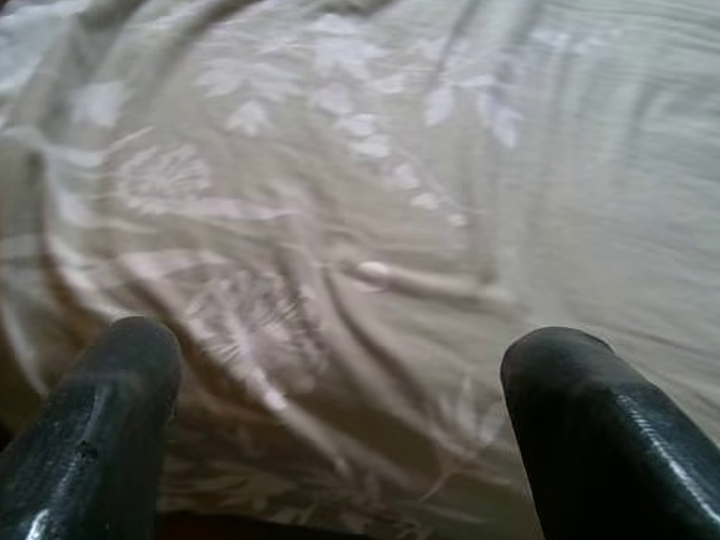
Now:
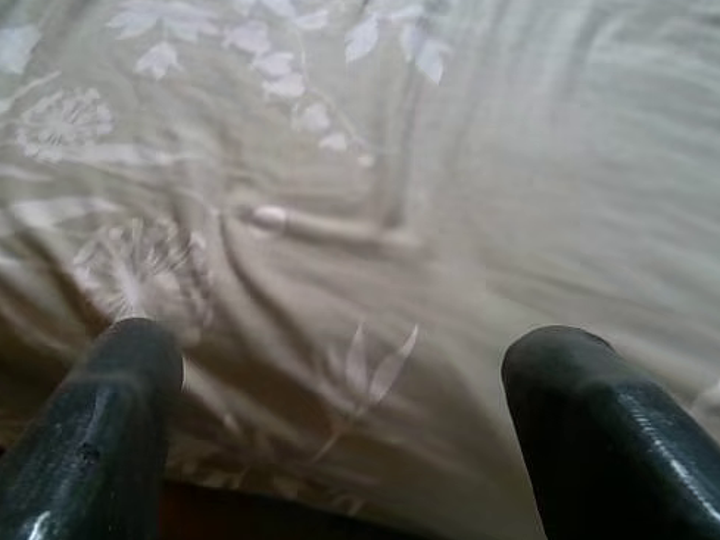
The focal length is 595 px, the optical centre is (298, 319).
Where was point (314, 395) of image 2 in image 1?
[424, 439]
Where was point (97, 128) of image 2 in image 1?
[197, 183]
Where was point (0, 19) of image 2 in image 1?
[90, 75]
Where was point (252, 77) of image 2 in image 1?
[339, 137]
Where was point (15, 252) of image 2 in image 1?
[126, 302]
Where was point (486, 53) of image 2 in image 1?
[554, 121]
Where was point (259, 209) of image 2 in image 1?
[362, 264]
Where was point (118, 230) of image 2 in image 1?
[227, 282]
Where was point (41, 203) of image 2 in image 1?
[149, 255]
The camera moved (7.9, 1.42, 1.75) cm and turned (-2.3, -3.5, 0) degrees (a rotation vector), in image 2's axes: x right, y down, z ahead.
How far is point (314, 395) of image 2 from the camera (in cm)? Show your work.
Match in image 1: (424, 439)
Lens distortion: small
Corrected for the turn = (424, 439) rotated by (2.3, 3.5, 0) degrees = (461, 416)
Shift in x = 461 - 314 = 147 px
Pixels from centre = 461 - 298 = 163 px
Depth = (focal length * move right - pixels from centre * move ahead) / shift = (595 * 7.9 - 163 * 1.75) / 147 = (4700.5 - 285.25) / 147 = 4415.25 / 147 = 30.0 cm
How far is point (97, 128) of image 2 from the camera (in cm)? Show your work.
Match in image 1: (197, 183)
Lens distortion: small
Corrected for the turn = (197, 183) rotated by (2.3, 3.5, 0) degrees = (233, 159)
Shift in x = 233 - 97 = 136 px
Pixels from centre = 233 - 298 = -65 px
Depth = (focal length * move right - pixels from centre * move ahead) / shift = (595 * 7.9 - (-65) * 1.75) / 136 = (4700.5 - (-113.75)) / 136 = 4814.25 / 136 = 35.4 cm
